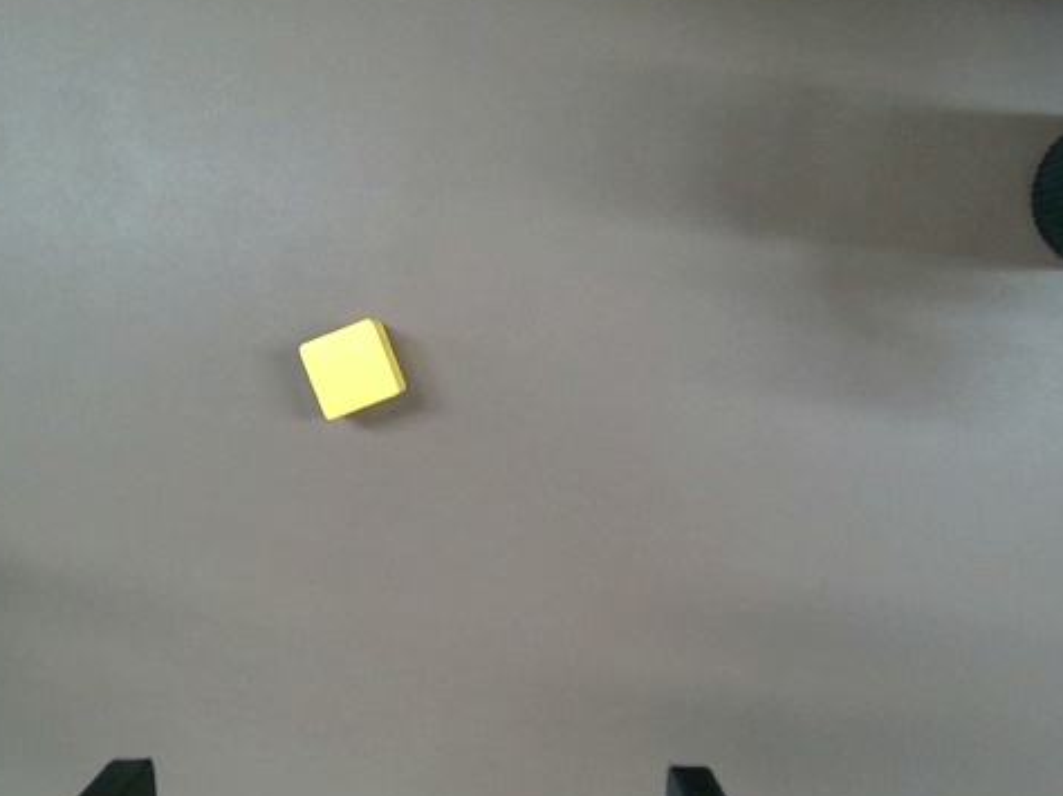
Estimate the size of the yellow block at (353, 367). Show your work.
True size: about 5.2 cm
Opposite edges: (313, 383), (392, 352)
Apparent size = sqrt((392 - 313)^2 + (383 - 352)^2) = 85 px
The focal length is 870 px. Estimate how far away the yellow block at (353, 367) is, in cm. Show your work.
Distance from the camera = focal length * true size / apparent size = 870 * 5.2 / 85 = 53.2 cm
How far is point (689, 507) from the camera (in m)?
0.587
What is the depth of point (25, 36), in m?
0.554
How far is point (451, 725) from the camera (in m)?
0.614
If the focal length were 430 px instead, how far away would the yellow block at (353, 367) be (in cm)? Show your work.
Distance from the camera = focal length * true size / apparent size = 430 * 5.2 / 85 = 26.3 cm
